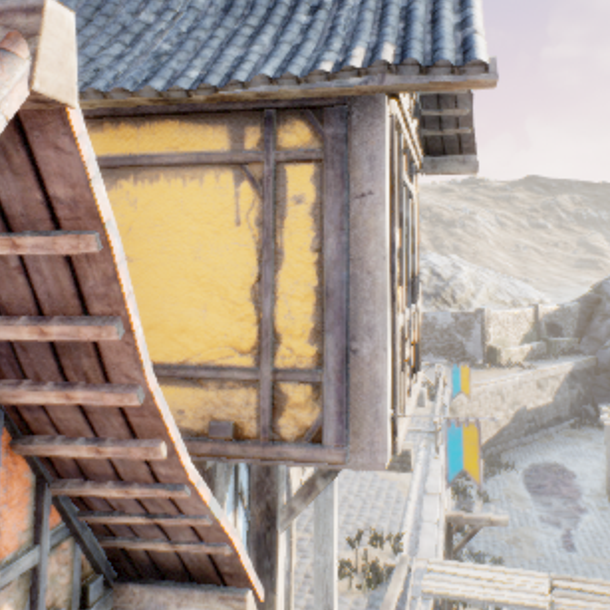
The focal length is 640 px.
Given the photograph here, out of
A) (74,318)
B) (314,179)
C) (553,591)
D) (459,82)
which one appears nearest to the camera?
(74,318)

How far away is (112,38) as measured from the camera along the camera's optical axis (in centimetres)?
592

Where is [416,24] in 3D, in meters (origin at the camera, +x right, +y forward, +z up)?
(0.94, 5.01, 2.38)

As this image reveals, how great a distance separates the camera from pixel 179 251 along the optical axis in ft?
18.2

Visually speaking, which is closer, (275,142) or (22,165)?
(22,165)

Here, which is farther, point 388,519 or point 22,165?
point 388,519

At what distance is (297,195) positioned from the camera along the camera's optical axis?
17.3 feet

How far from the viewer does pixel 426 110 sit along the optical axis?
8.67 meters

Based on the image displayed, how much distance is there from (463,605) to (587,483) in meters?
11.9

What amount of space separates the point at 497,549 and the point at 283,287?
18961 mm

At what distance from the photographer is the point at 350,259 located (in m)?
5.23

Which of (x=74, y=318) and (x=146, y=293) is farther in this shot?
(x=146, y=293)

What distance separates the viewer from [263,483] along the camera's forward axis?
617cm

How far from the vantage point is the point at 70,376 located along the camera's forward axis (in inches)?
124

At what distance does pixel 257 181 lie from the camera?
17.5 ft

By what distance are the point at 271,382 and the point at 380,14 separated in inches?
132

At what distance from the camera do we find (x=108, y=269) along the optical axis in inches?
104

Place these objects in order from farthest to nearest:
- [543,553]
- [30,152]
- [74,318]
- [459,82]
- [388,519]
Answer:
[543,553] > [388,519] > [459,82] > [74,318] > [30,152]

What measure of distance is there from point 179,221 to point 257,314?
1059 mm

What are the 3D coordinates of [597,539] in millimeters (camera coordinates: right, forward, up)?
(9611, 22072, -7426)

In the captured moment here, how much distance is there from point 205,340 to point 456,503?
22098 millimetres

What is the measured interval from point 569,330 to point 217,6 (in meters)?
42.6

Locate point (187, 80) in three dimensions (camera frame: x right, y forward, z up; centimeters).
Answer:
(-96, 503, 186)
